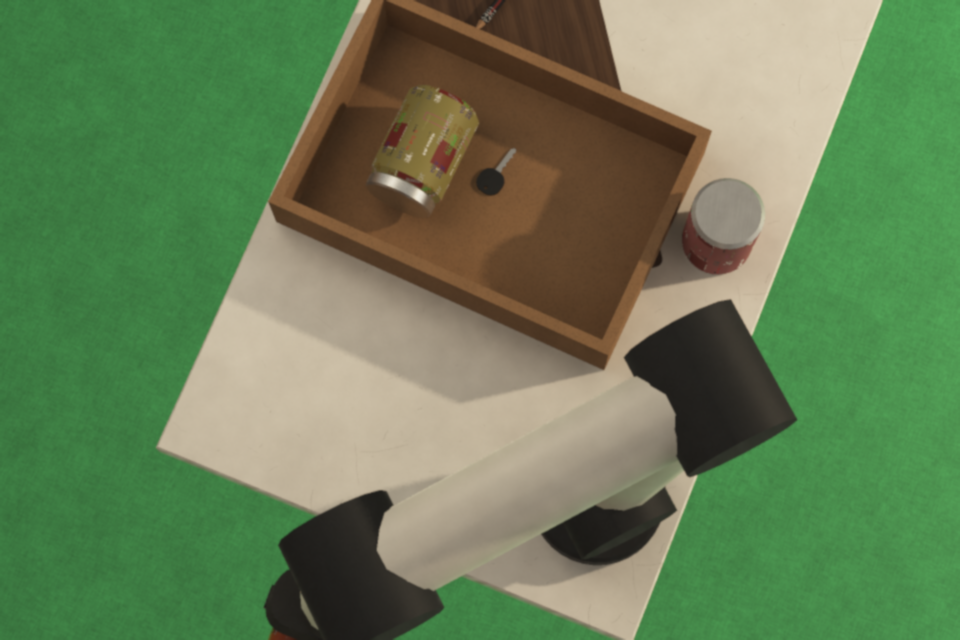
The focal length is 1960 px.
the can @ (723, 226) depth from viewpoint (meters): 1.95
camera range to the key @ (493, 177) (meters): 2.07
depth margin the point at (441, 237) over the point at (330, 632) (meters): 0.42
